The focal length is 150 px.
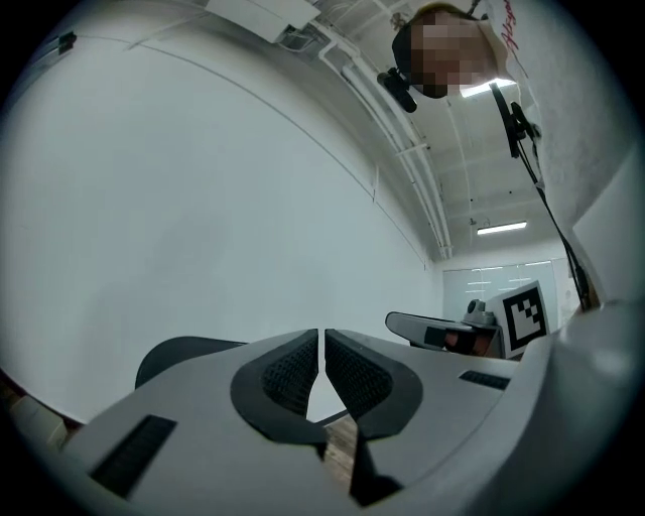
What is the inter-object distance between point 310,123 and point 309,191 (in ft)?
2.117

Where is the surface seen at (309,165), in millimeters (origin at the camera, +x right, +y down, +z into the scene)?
(-84, -590, 900)

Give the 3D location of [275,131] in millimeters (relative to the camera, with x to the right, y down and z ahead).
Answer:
(-281, -747, 735)

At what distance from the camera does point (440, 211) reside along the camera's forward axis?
2.056m

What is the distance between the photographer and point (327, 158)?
102.9cm

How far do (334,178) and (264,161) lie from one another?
541 millimetres

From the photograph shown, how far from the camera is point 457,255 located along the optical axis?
10.863ft

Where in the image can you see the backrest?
(173, 356)

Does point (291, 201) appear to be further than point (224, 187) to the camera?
Yes

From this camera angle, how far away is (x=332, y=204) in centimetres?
100.3

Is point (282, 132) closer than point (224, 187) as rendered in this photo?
No

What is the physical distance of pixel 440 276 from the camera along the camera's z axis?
3.472m

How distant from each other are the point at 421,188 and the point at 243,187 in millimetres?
2143

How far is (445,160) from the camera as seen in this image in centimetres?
205.7

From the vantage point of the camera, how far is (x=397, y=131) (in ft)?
3.933

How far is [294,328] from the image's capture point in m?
0.714

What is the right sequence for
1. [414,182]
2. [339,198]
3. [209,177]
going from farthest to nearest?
[414,182], [339,198], [209,177]

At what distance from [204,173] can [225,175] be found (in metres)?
0.091
